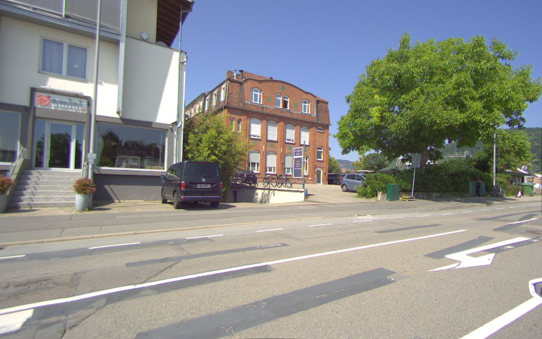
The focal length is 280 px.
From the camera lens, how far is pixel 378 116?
69.9ft

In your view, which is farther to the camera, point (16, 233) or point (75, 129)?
point (75, 129)

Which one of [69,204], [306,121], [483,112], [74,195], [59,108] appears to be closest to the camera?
[74,195]

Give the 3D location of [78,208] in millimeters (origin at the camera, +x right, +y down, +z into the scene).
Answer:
(-7037, 1298, 10069)

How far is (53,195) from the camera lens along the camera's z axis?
1095cm

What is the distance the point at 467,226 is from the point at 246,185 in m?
16.5

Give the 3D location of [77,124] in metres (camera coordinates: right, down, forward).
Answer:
(-9.60, -2.24, 13.67)

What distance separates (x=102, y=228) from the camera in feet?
26.9

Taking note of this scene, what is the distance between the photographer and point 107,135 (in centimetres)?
2021

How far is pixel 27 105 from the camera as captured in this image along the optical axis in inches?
490

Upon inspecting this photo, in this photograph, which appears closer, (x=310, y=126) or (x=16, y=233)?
(x=16, y=233)

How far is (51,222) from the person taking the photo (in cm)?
834

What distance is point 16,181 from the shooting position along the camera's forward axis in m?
10.8

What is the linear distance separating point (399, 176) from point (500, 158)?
17852mm

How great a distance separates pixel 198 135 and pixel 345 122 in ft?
43.3

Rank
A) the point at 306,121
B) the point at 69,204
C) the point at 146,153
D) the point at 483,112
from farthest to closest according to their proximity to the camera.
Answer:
the point at 306,121
the point at 146,153
the point at 483,112
the point at 69,204

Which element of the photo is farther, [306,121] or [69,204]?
[306,121]

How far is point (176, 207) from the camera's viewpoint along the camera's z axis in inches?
453

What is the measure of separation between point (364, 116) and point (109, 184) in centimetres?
1758

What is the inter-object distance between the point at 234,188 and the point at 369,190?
11.7 m

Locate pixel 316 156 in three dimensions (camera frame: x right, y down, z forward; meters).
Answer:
(6.86, -2.35, 44.00)

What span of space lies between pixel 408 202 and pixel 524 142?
873 inches

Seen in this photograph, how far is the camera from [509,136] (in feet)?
98.4
